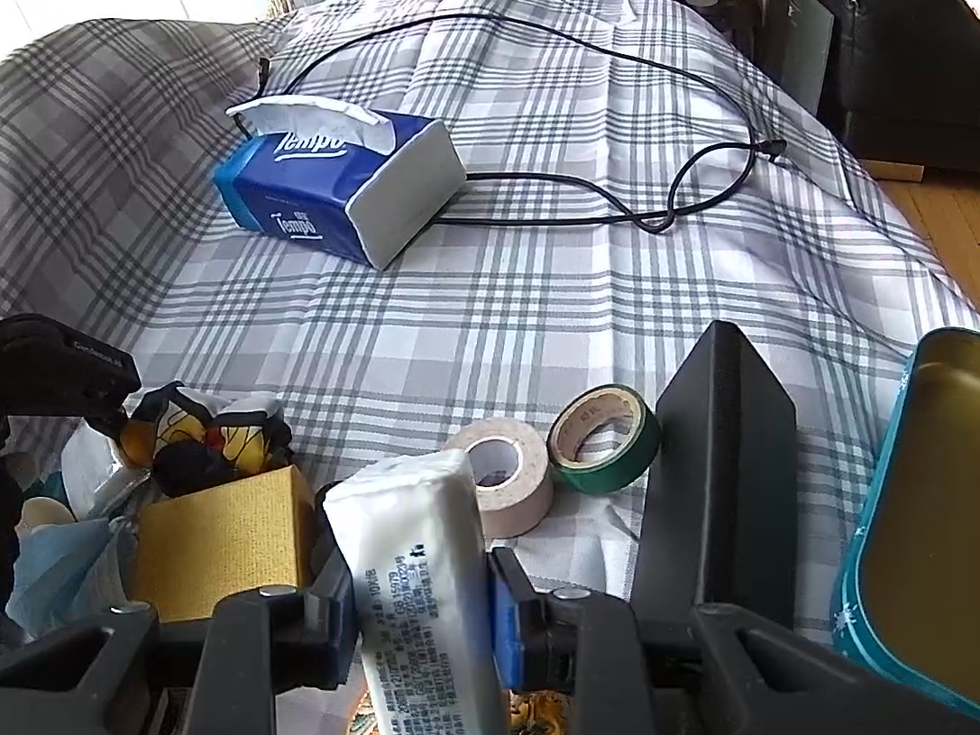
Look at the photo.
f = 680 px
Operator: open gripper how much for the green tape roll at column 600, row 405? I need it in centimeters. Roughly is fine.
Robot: 5 cm
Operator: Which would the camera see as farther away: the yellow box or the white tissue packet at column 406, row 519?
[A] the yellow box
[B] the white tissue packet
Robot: A
